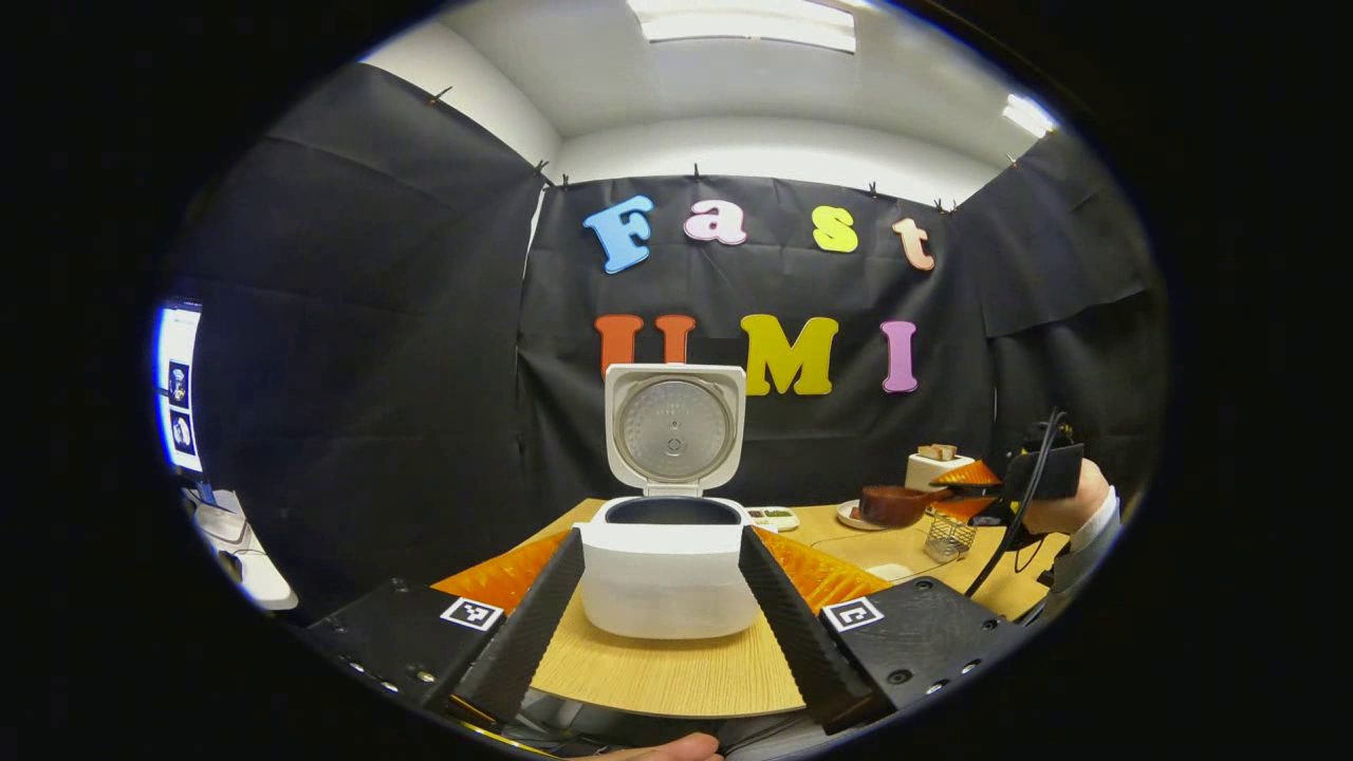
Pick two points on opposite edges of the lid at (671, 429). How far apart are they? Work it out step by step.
Real span ≈ 23.4 cm
Edges: (606, 429), (742, 429)
Apparent span = 742 - 606 = 136 px
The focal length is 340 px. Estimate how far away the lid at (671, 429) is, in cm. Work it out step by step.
Distance = focal length · real span / apparent span = 340 · 23.4 / 136 = 58.5 cm
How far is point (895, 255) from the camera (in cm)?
107.5
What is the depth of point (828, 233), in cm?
109.6
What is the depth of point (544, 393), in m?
1.09
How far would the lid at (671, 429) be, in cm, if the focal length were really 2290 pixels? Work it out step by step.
Distance = focal length · real span / apparent span = 2290 · 23.4 / 136 = 394.0 cm
